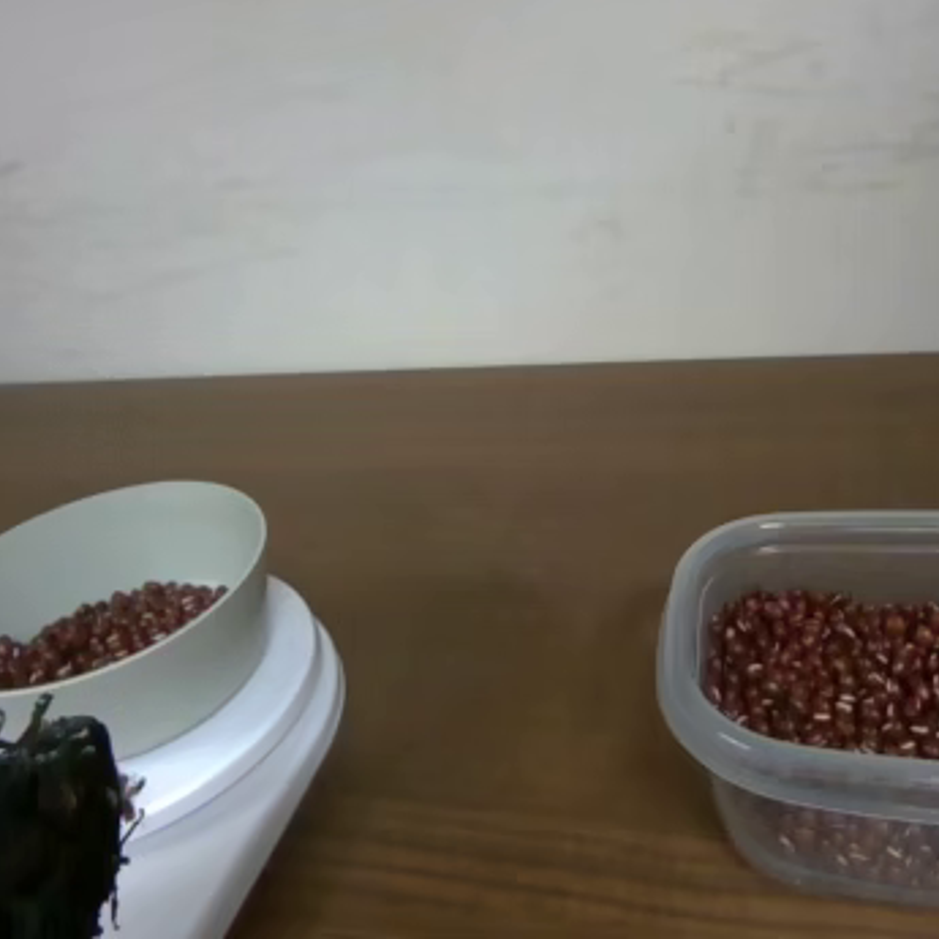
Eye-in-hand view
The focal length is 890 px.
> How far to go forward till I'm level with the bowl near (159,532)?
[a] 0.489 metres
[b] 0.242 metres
[b] 0.242 metres
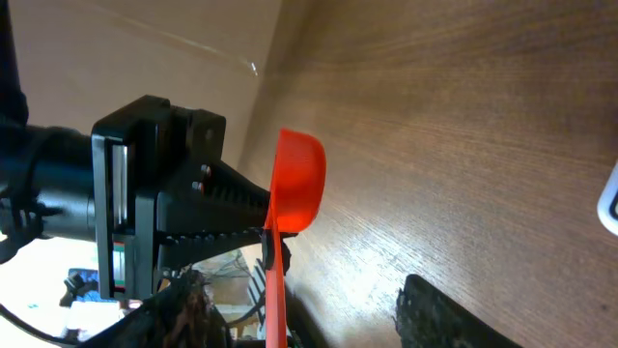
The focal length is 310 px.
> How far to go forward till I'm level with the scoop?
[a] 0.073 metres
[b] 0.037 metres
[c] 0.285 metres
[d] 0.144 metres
[a] 0.073 metres
